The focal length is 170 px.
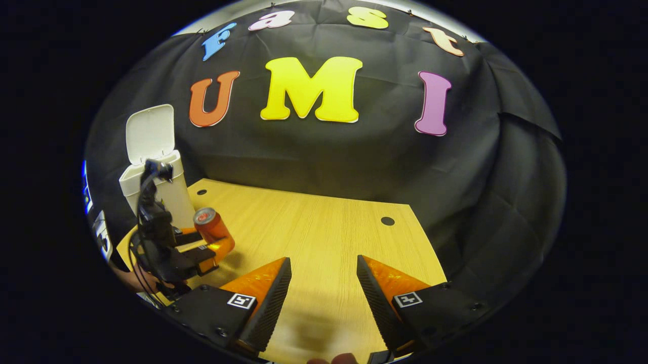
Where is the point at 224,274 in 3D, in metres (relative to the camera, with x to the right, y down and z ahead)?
(-0.259, 0.257, 0.295)

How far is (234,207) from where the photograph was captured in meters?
0.565

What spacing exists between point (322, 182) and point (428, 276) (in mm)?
546

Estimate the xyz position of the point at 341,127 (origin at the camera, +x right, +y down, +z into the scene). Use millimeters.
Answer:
(53, -223, 499)

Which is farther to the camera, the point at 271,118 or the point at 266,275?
the point at 271,118

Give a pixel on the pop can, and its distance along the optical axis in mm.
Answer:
[213,227], 227 mm

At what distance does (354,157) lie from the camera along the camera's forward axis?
560mm

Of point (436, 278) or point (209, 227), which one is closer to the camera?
point (209, 227)

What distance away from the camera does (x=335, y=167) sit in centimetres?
59.4

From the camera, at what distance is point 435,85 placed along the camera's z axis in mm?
355

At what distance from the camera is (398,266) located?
0.378 metres

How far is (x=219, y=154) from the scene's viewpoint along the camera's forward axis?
1.958ft

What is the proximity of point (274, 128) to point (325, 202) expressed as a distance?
1.285ft

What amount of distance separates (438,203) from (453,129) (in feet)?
1.289

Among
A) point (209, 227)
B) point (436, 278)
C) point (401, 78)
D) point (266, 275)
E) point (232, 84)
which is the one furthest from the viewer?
point (232, 84)

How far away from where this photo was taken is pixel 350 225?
1.805ft

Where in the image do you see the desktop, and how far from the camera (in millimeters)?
[324,227], 528 millimeters

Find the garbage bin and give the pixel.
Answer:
(177, 196)

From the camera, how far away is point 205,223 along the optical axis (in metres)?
0.217

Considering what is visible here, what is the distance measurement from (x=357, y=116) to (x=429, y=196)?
1.628 feet
